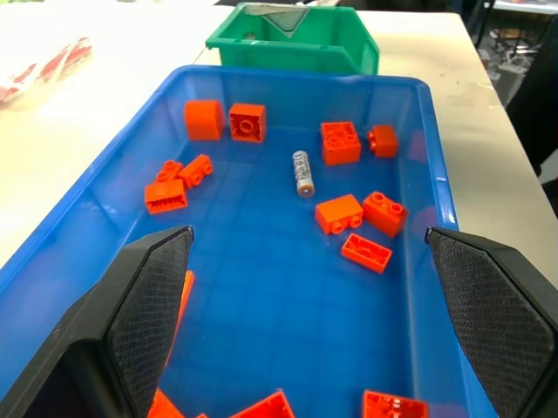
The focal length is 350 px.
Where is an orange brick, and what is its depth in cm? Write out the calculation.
Position in the image: (337, 213)
Edge pixels: (318, 222), (361, 208)
Span in the image = √((361 − 318)² + (222 − 208)²) = 45 px
Real span ≈ 3.2 cm
Distance from the camera = focal length × real span ÷ span in the image = 350 × 3.2 ÷ 45 = 24.9 cm
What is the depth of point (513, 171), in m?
0.310
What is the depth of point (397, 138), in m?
0.310
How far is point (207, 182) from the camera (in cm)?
29.3
